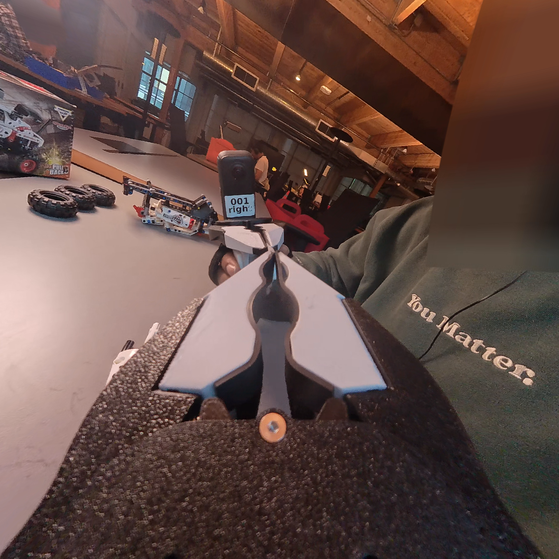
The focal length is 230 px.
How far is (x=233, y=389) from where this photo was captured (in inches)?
2.63

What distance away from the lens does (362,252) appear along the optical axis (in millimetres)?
417

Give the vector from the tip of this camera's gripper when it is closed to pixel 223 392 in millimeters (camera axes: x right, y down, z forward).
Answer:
(-16, 46, -88)

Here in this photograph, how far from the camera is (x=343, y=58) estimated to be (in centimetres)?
319.7

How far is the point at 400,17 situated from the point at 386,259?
13.879 feet

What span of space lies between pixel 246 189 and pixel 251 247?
0.144 m

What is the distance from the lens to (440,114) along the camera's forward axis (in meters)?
3.623

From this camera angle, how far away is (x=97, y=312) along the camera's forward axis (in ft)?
0.816

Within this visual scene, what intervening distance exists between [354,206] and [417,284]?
3.648 ft

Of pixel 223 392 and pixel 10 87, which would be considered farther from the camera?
pixel 10 87

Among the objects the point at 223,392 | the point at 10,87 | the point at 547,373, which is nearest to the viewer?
the point at 223,392

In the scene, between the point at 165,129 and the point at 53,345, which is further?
the point at 165,129

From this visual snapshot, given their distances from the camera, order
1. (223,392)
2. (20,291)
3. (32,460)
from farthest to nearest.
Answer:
1. (20,291)
2. (32,460)
3. (223,392)

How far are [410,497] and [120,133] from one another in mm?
4930

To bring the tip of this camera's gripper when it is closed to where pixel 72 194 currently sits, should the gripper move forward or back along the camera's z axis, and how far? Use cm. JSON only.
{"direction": "forward", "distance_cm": 24.4}

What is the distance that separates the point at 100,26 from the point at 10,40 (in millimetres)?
1916

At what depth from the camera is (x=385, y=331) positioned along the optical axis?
0.082m

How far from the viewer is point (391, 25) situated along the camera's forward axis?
3058 millimetres

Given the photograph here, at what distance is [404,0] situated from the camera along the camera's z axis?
287.7 cm

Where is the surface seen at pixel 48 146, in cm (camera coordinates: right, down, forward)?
(-42.9, -24.8, 43.6)

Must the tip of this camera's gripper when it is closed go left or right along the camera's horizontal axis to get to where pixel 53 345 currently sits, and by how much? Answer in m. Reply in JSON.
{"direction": "left", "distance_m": 0.192}

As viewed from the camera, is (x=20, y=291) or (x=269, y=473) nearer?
(x=269, y=473)

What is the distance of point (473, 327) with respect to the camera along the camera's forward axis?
8.69 inches

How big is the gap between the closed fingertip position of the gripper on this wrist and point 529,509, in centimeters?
23.9

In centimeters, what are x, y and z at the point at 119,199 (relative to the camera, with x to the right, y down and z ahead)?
(-36.5, -18.3, 53.5)

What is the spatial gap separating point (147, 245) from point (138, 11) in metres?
5.935

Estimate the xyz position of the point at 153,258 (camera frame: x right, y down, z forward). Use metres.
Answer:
(-0.208, -0.034, 0.387)
